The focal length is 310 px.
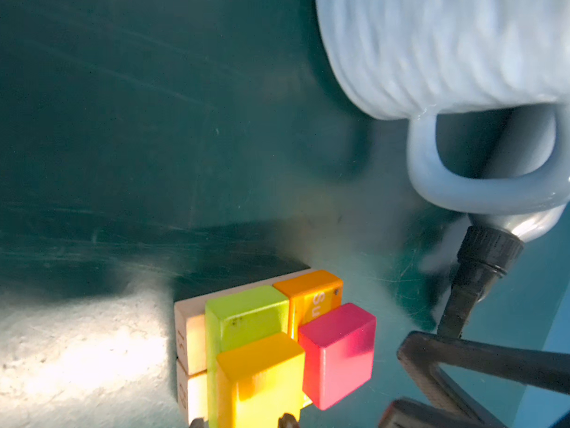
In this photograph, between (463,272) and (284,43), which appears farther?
(463,272)

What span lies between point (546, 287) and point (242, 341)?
0.448m

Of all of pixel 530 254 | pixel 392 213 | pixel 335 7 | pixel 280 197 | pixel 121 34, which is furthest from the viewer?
pixel 530 254

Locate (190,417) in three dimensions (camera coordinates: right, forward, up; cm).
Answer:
(-3.9, 11.8, -7.9)

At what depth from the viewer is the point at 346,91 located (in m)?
0.140

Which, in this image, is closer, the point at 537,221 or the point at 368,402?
the point at 537,221

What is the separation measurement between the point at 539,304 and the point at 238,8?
476mm

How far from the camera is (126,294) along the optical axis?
107 mm

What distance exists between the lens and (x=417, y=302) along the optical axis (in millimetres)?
236

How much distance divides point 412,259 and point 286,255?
0.353ft

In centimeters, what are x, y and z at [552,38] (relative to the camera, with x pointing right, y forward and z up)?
(6.3, 9.1, 3.9)

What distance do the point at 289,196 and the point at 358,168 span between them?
4.4 centimetres

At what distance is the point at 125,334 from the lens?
10.9 centimetres

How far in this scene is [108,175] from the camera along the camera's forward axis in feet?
0.315

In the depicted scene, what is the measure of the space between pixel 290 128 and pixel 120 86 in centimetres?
6.7

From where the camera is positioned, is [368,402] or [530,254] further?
[530,254]

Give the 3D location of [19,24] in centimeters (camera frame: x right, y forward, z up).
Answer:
(-6.9, 7.8, 4.6)

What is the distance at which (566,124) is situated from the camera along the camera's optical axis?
0.393 ft

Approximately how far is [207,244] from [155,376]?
57 millimetres

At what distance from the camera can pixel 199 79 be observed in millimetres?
109

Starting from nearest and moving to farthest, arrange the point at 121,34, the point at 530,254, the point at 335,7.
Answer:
the point at 121,34
the point at 335,7
the point at 530,254

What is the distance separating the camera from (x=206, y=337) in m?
0.113

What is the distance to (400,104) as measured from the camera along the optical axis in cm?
13.5
